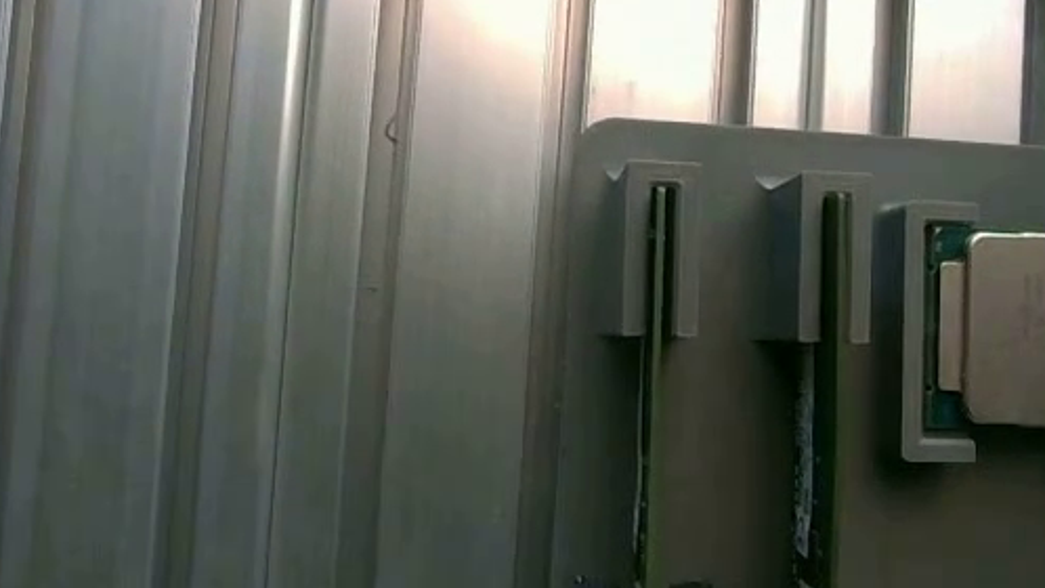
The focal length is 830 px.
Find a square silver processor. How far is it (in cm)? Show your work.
Location: (1037, 351)
Edges: (1037, 234), (1037, 427)
Size in the image = 427 - 234 = 193 px
Actual size ≈ 4.3 cm
Distance = focal length * actual size / size in the image = 830 * 4.3 / 193 = 18.5 cm
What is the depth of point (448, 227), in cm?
19.0
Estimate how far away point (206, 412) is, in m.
0.182
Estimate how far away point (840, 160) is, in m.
0.195
